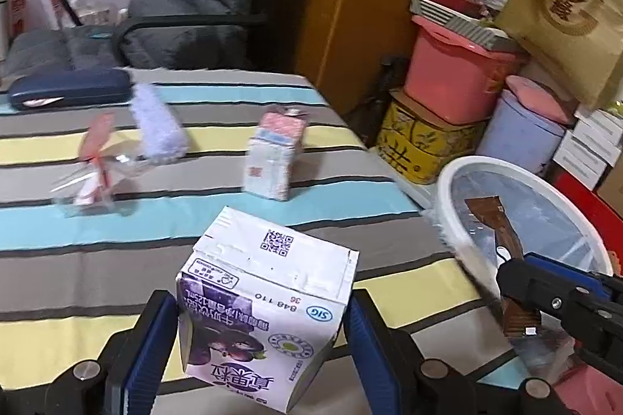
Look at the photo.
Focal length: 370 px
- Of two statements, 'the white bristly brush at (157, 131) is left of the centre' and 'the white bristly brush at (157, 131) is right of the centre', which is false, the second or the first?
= the second
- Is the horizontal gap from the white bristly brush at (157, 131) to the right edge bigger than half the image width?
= yes
